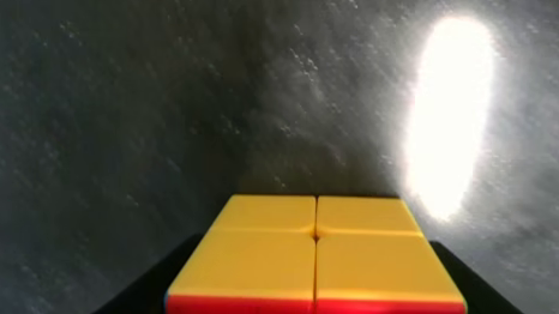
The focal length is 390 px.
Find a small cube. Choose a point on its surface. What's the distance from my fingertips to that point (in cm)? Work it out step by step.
Where the fingertips would meet: pixel (317, 244), depth ≈ 9.9 cm
Small cube: pixel (323, 271), depth ≈ 7.3 cm
Forward = object depth - fingertip depth = 7.3 - 9.9 = -2.6 cm
Right of the fingertips ≈ 0.1 cm
Down from the fingertips ≈ -0.3 cm
Distance = √(forward² + right² + down²) = √((-2.6)² + 0.1² + (-0.3)²) = 2.6 cm
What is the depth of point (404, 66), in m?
0.106
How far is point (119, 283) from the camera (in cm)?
11.3
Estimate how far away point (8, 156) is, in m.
0.108
